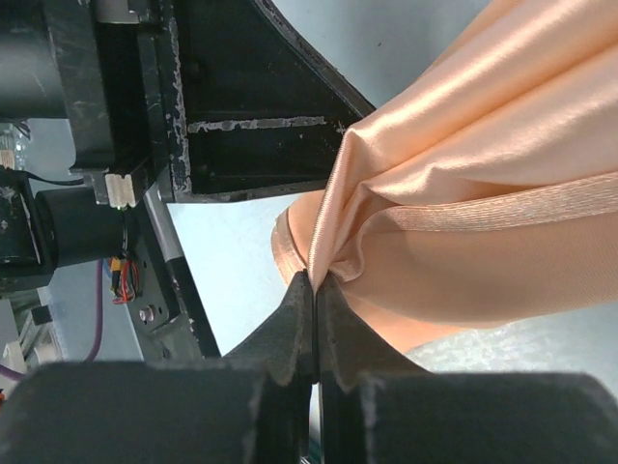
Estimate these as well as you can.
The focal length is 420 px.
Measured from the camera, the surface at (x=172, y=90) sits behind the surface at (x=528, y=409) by 8.5 centimetres.
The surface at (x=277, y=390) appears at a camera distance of 4.0 centimetres.
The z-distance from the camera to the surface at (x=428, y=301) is 15.5 centimetres.
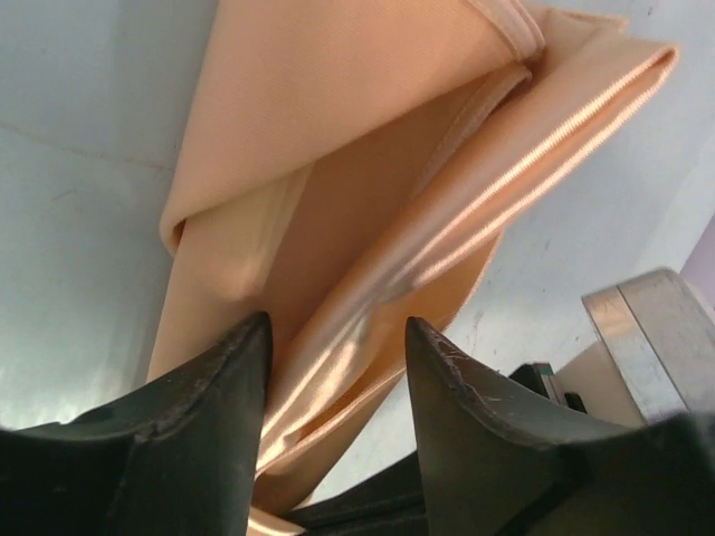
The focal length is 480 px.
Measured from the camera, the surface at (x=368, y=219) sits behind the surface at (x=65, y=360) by 2.8 centimetres.
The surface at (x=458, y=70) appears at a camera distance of 12.7 centimetres.
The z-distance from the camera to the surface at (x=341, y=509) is 17.4 centimetres.
